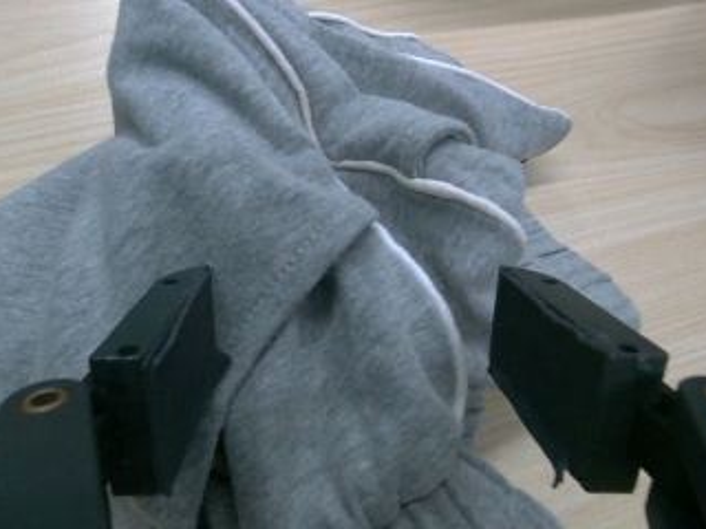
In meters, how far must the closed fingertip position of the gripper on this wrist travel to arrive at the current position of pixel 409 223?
0.041

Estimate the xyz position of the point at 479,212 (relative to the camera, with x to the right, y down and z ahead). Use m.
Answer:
(0.034, -0.014, 0.134)

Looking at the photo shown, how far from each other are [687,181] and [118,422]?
0.267 meters

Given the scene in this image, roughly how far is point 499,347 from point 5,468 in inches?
3.26

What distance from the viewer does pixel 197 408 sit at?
0.083 metres

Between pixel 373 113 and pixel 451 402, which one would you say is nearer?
pixel 451 402

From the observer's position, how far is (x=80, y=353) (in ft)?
0.357

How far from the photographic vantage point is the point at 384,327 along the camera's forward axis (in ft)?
0.322

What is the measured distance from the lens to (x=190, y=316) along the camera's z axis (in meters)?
0.081

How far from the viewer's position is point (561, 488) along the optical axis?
15.7cm

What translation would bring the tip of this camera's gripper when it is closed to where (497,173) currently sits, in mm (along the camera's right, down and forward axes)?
(44, -36, 43)

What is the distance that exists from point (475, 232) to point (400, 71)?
78mm

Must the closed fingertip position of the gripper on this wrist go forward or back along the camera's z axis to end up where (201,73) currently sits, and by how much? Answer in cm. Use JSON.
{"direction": "forward", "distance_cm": 2.0}

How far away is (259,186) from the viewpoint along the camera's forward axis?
105mm

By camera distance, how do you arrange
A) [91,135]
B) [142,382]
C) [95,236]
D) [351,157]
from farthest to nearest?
[91,135] → [351,157] → [95,236] → [142,382]

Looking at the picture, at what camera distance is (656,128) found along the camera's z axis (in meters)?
0.256

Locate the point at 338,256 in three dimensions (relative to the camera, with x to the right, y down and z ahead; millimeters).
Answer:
(-3, -2, 103)

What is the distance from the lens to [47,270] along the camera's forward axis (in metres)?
0.154

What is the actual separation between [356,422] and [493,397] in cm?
8.8

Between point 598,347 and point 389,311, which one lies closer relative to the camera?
point 598,347

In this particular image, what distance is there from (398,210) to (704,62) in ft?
0.855

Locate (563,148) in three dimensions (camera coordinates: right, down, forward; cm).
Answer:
(10.1, -5.6, 23.7)

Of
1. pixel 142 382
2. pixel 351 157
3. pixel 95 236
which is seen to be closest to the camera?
pixel 142 382

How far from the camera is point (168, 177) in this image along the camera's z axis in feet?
0.367

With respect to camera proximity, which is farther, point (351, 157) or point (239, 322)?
point (351, 157)

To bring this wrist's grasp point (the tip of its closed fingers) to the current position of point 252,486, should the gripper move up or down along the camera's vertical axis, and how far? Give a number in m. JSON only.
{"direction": "down", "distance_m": 0.037}

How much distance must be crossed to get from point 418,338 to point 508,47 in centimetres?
22.9
